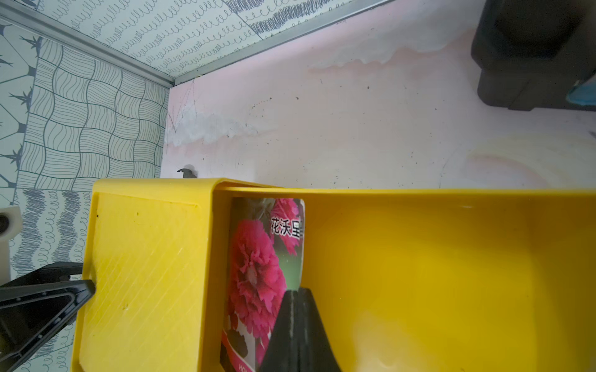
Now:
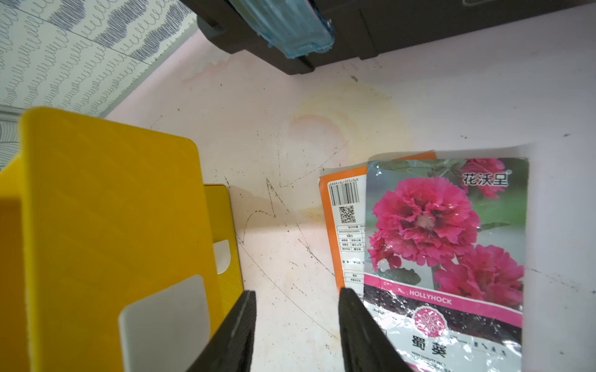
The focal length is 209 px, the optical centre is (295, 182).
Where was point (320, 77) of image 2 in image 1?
[534, 119]
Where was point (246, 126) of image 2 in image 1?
[396, 143]
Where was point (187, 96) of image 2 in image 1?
[314, 87]
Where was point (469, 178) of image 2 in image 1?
out of view
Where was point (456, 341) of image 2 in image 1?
out of view
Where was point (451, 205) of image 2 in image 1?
out of view
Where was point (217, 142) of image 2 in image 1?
[347, 147]
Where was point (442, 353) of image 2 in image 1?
out of view
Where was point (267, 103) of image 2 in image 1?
[436, 126]
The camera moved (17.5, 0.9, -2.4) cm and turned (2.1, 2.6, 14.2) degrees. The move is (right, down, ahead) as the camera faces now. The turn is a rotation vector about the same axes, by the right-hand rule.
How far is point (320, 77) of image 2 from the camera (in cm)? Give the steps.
Match in image 1: (534, 119)
Lens distortion: small, but non-square pixels can throw off triangulation
Depth by eye ≈ 24.0 cm
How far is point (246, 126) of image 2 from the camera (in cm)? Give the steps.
Match in image 1: (396, 143)
Lens distortion: small
Without the rotation = (396, 143) rotated by (-2.1, -2.6, -14.2) degrees = (373, 130)
Shift in x = 373 − 246 = 127 px
Pixels from centre = 373 − 295 = 78 px
Depth = (focal length × move right − pixels from centre × move ahead) / shift = (209 × 17.5 − 78 × (-2.4)) / 127 = (3657.5 − (-187.2)) / 127 = 3844.7 / 127 = 30.3 cm
